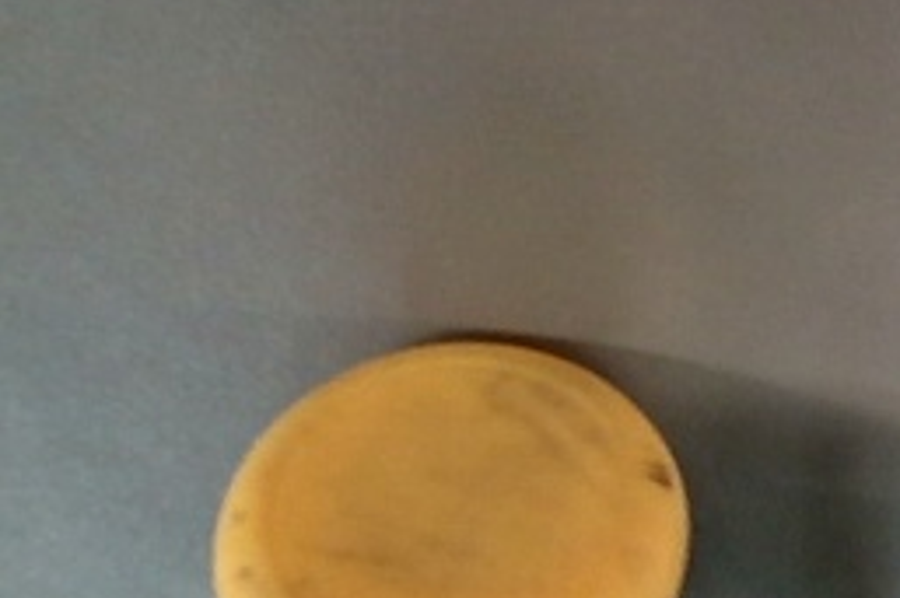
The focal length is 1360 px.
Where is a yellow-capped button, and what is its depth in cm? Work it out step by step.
Position in the image: (450, 554)
Endpoints: (218, 542), (688, 542)
Apparent span = 688 - 218 = 470 px
Actual span ≈ 3.8 cm
Distance from the camera = focal length * actual span / apparent span = 1360 * 3.8 / 470 = 11.0 cm
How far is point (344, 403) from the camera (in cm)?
11.7
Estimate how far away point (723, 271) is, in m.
0.12
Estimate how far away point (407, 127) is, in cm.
11.1
